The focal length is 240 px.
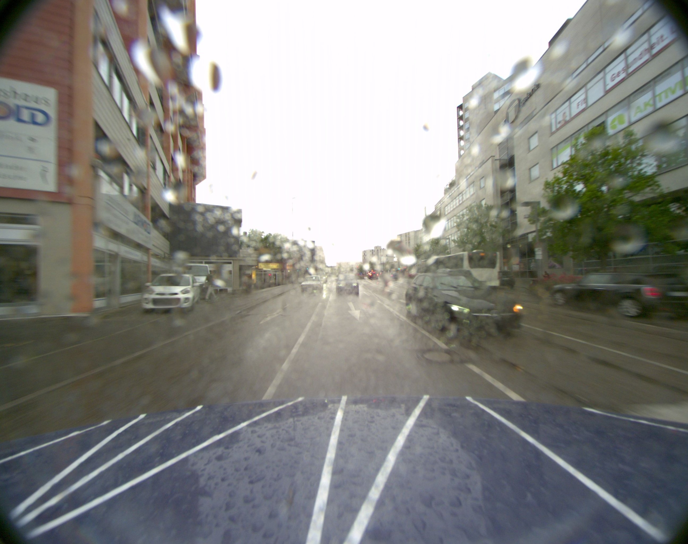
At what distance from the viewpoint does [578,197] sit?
1706 centimetres

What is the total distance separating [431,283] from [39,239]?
36.7ft

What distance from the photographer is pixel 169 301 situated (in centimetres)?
895

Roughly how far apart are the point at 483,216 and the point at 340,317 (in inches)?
1256

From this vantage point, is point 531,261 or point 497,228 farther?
point 497,228

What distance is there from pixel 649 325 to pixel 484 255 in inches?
396

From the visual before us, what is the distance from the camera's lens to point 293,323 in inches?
320

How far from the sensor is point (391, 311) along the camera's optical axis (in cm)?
953

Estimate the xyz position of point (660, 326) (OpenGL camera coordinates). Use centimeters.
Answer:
(861, -141, -660)

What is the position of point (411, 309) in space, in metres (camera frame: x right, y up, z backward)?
(2.30, -1.20, -8.45)

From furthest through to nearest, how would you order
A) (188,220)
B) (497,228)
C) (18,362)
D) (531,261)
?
(497,228) > (531,261) > (188,220) > (18,362)

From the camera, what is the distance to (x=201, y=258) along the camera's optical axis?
21.4 m

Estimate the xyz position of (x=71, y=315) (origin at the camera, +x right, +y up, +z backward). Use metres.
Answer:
(-7.99, -1.18, -7.04)

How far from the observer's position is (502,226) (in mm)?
32216

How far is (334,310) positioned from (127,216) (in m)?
9.59

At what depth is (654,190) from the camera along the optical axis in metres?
13.8

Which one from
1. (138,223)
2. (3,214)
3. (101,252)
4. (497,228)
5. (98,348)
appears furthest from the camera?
(497,228)

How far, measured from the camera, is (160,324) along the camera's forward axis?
7.92 meters

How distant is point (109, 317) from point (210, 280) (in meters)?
5.33

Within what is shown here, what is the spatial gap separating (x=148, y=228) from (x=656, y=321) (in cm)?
2099

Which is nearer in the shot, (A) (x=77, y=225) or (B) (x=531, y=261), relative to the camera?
(A) (x=77, y=225)

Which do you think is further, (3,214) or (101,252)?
(101,252)

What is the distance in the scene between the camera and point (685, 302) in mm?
6421
